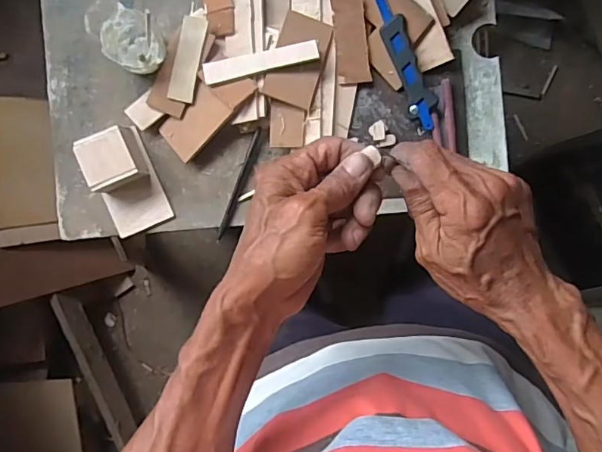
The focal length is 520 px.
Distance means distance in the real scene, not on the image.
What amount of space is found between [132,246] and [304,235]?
1.002 meters

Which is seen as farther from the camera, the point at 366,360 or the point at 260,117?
the point at 260,117

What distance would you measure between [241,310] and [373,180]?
0.115 m

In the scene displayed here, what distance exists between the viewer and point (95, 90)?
67.4 centimetres

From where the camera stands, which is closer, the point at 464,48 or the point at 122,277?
the point at 464,48

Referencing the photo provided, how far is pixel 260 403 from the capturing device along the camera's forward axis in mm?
449

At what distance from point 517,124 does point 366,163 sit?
3.227 ft

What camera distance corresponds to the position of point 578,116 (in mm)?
1177

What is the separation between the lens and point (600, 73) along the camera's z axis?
44.05 inches

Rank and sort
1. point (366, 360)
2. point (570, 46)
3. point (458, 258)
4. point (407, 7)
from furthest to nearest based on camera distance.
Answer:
1. point (570, 46)
2. point (407, 7)
3. point (366, 360)
4. point (458, 258)

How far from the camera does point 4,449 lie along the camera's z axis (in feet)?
3.294

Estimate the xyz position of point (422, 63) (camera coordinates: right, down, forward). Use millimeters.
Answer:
(152, -202, 628)

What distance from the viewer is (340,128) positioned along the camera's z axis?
25.21 inches

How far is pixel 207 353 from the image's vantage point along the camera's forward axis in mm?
310

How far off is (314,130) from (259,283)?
0.371 m

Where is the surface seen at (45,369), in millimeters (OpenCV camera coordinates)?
(-549, 307, 1162)

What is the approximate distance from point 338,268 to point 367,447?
2.975 ft

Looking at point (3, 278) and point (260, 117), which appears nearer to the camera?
point (260, 117)

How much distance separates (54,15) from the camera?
672 mm

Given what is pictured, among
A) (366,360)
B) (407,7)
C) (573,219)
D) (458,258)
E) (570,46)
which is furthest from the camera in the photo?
(570,46)

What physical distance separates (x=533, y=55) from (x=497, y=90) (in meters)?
0.640

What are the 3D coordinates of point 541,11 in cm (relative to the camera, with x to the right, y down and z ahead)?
(52.9, -47.0, 108.3)

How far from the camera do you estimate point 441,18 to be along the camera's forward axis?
1.990ft
